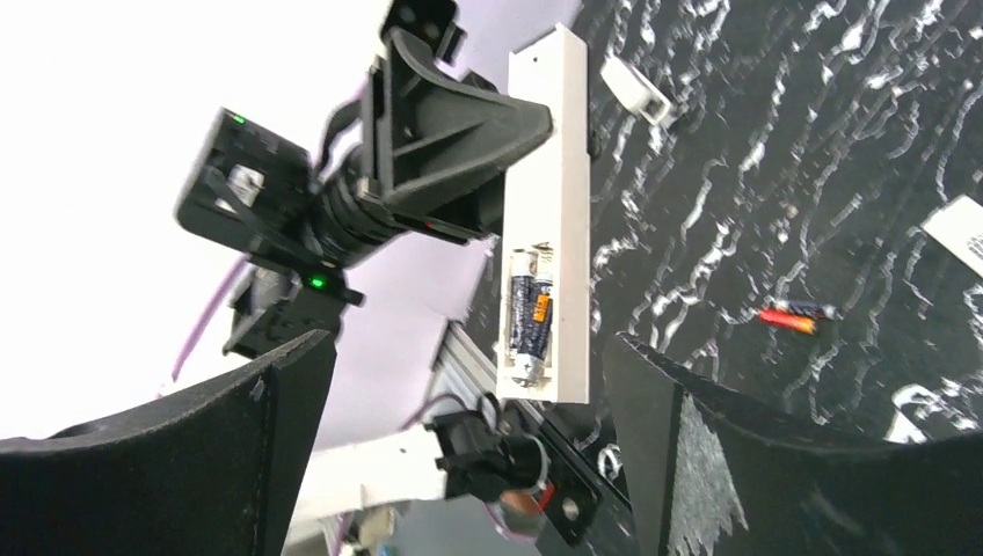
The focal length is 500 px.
### What is the remaining forward travel for the fingers to reach the white remote control at [545, 220]? A rough figure will do. Answer in a sentence.
The remaining forward travel before the fingers are even with the white remote control at [545, 220] is 6 cm.

### What lateral correction lines the TCP up with the white remote control at [545, 220]? A rough figure will do. Answer in a sentence.
Compared with the fingertips, the white remote control at [545, 220] sits off to the side by 3 cm right.

